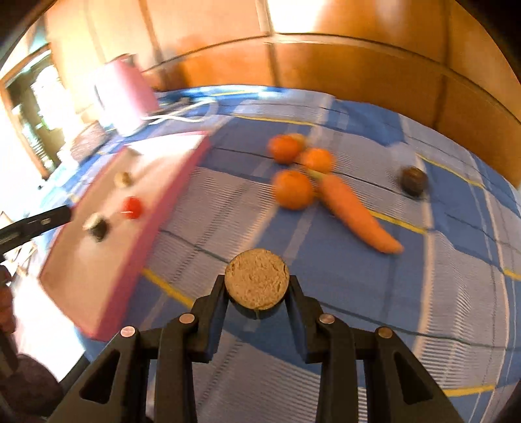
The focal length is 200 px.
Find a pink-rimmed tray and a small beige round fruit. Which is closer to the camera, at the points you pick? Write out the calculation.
Pink-rimmed tray: at (89, 278), depth ≈ 17.5 cm
Small beige round fruit: at (257, 275), depth ≈ 10.5 cm
Compare the depths: 10.5 < 17.5
Closer: small beige round fruit
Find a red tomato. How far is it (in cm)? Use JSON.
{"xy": [133, 207], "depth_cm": 20.4}
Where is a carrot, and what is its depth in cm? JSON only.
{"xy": [337, 194], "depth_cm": 17.3}
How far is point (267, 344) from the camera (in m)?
0.126
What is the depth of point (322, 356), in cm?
6.3
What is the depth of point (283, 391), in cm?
10.2
